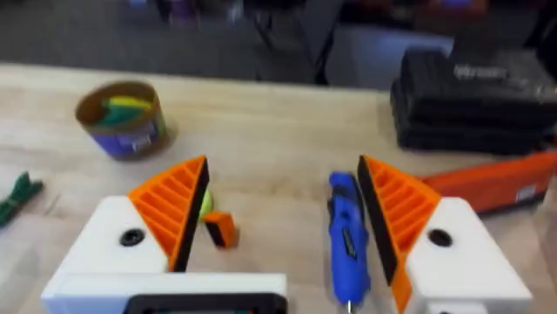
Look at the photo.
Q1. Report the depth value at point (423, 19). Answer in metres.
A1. It's about 1.521 metres away.

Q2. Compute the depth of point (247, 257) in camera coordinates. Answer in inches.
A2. I'd say 18.0 inches.

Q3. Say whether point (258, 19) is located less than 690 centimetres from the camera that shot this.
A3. Yes

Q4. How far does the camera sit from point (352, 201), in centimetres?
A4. The camera is 47.3 centimetres from point (352, 201).

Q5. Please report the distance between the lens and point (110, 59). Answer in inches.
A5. 99.6 inches from the camera.

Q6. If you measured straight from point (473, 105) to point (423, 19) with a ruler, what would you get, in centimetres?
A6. I'd say 122.3 centimetres.

